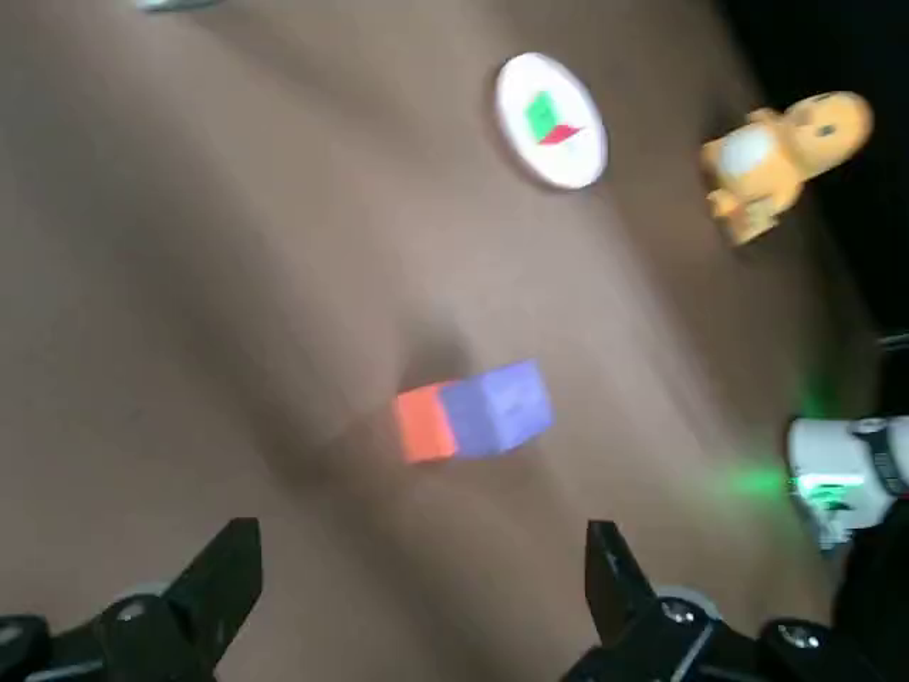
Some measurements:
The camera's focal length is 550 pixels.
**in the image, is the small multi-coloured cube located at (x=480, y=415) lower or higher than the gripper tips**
higher

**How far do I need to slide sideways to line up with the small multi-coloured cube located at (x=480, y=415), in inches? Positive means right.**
+0.9

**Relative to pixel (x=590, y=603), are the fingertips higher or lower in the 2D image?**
higher

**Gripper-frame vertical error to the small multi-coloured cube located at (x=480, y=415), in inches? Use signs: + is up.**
-1.4

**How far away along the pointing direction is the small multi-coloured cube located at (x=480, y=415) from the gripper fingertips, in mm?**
267

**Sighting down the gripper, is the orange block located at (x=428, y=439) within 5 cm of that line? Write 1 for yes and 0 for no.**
0

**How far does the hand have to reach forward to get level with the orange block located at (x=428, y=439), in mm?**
312

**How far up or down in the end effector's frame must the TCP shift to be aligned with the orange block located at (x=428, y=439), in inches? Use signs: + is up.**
-2.7

